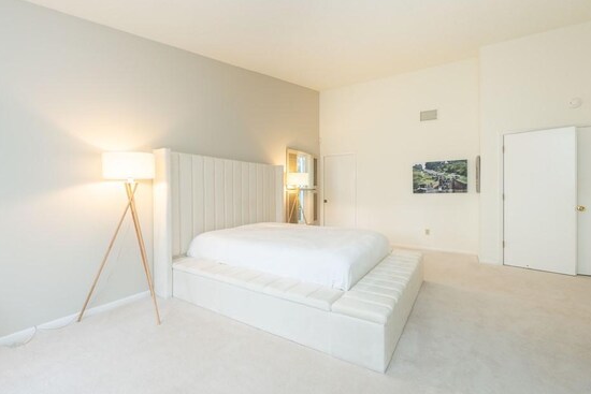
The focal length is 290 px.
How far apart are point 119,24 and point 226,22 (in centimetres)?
107

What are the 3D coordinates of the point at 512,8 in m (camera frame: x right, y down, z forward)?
(2.33, -2.04, 3.15)

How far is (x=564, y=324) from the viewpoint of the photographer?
244 cm

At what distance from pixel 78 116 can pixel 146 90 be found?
765 millimetres

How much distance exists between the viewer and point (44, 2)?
244 centimetres

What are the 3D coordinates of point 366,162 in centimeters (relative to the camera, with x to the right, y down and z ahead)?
(141, -69, 575)

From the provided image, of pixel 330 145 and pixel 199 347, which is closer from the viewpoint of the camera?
pixel 199 347

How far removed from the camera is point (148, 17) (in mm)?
2850

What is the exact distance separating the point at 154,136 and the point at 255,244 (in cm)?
172

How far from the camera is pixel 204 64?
149 inches

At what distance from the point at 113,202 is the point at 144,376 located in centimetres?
179

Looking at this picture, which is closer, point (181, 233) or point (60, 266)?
point (60, 266)

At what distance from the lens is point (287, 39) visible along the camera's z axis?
356 centimetres

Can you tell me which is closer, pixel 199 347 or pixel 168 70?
pixel 199 347

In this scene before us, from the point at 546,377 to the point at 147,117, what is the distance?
13.1ft

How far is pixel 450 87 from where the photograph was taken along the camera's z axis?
487cm

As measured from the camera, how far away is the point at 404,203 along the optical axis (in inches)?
212

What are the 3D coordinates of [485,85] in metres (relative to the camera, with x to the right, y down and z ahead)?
(2.74, -1.62, 4.23)

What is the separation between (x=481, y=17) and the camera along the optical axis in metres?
3.33

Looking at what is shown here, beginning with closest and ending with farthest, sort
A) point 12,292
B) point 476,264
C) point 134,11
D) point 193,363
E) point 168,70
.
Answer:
point 193,363
point 12,292
point 134,11
point 168,70
point 476,264

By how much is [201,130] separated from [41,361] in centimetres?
275

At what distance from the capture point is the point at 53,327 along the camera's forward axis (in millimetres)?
2464

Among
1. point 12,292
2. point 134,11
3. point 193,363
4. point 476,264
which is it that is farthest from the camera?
point 476,264
